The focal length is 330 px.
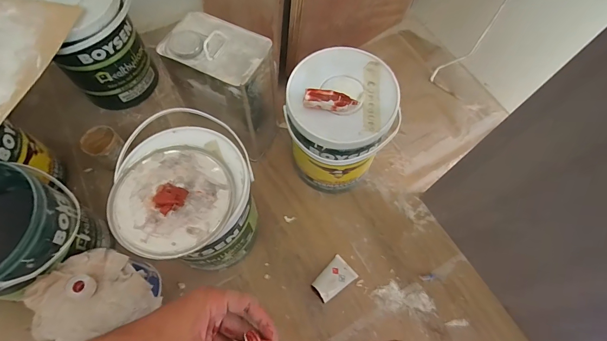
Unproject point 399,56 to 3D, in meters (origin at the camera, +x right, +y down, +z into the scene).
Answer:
(0.233, -0.278, 0.808)

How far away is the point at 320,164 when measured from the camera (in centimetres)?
55.5

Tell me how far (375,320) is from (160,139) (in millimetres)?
452

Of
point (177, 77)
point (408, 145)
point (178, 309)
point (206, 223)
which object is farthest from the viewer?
point (408, 145)

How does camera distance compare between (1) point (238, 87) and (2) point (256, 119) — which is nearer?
(1) point (238, 87)

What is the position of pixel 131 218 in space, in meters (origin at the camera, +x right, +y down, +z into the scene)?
(-0.208, 0.059, 0.403)

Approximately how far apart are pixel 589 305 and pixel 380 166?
0.385m

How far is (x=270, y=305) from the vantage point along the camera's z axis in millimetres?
579

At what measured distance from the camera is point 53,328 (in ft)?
1.466

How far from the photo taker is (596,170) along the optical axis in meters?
0.400

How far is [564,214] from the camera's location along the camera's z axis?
1.479 ft

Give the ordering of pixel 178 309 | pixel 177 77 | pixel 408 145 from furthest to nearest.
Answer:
pixel 408 145 > pixel 177 77 > pixel 178 309

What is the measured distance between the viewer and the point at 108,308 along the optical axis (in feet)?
1.446

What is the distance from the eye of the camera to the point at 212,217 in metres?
0.410

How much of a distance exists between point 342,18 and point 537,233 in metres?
0.510

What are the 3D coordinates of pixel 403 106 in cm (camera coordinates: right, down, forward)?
(22.8, -14.5, 75.8)

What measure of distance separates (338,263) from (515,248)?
28.7 centimetres

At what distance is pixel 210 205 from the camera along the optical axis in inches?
16.51

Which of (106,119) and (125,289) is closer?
(125,289)

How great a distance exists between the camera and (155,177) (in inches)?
17.04

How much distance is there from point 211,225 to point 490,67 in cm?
75.1

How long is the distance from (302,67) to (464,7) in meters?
0.551

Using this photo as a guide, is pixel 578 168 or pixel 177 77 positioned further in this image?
pixel 177 77
